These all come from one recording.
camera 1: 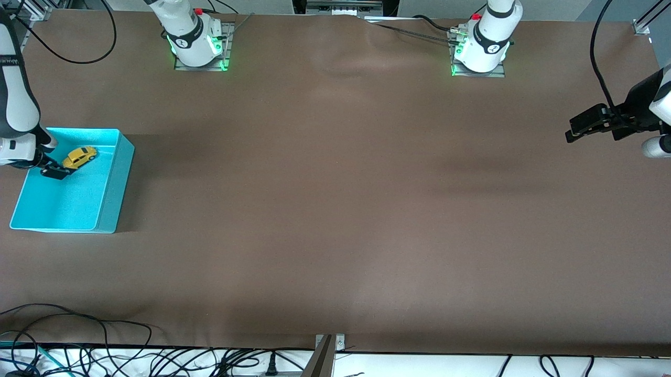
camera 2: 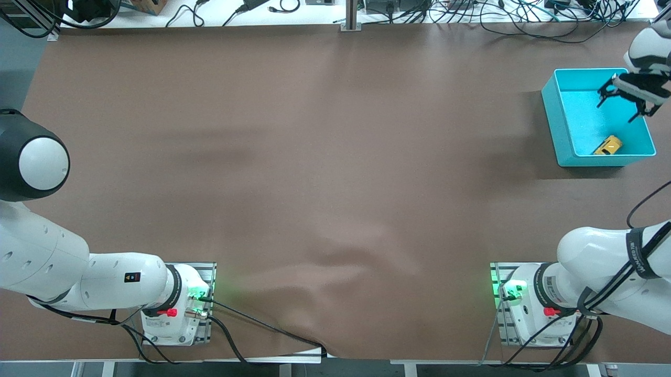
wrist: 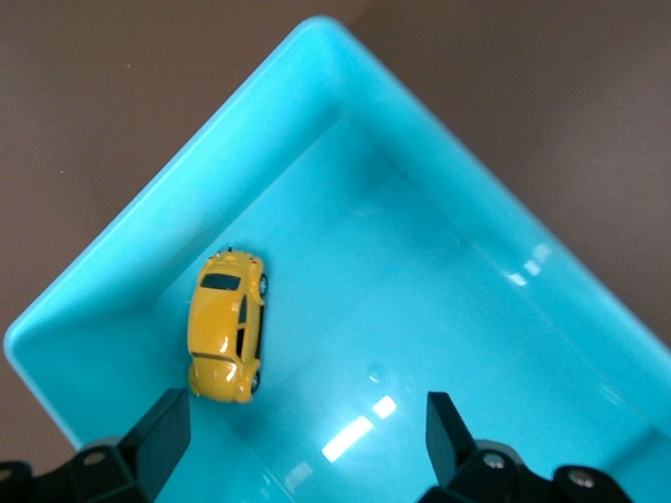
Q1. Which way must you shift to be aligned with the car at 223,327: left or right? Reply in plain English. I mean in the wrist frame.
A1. With respect to the fingers, the car at 223,327 is located on the left.

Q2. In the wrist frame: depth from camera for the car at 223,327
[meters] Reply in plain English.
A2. The z-distance from the camera to the car at 223,327 is 0.264 metres.

